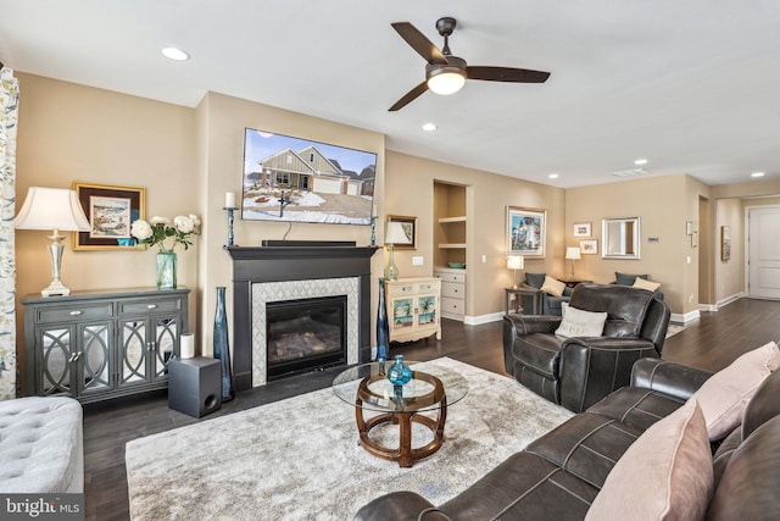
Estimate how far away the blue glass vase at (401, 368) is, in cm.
230.1
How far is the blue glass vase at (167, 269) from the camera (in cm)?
330.5
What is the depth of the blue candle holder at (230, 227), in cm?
334.6
